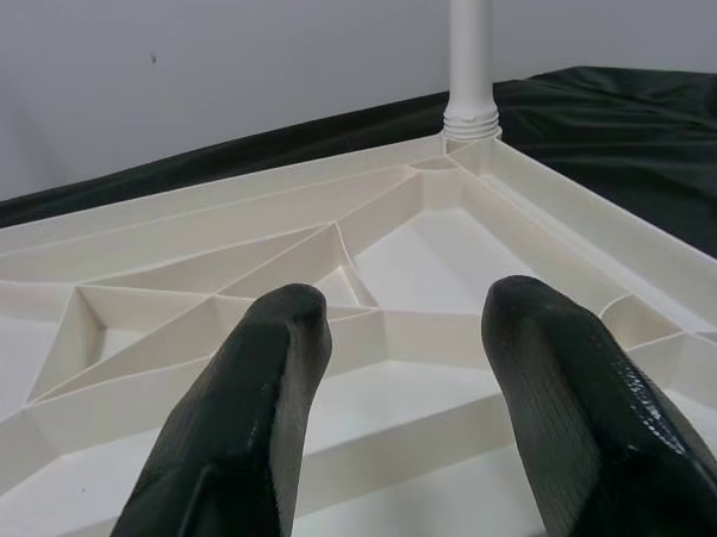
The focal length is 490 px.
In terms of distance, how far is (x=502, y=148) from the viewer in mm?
378

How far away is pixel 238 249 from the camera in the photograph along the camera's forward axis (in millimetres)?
291

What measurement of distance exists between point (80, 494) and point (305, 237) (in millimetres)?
168

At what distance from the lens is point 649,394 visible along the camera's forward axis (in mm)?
61

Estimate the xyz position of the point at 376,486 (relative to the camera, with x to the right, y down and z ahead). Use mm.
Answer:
(6, 77, 171)

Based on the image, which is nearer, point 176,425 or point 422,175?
point 176,425

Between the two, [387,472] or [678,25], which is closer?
[387,472]

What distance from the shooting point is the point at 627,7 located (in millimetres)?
796

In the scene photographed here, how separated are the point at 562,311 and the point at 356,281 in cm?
20.4

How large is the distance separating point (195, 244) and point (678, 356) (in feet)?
0.913

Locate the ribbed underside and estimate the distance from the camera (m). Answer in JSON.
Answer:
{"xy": [432, 255], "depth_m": 0.317}

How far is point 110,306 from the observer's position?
0.873ft

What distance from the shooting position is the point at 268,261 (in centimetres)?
26.8

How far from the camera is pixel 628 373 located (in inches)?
2.53

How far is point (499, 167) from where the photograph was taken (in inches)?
15.07

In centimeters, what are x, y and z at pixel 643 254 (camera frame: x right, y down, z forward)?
(14.4, -0.7, 24.3)

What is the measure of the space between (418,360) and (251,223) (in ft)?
0.573
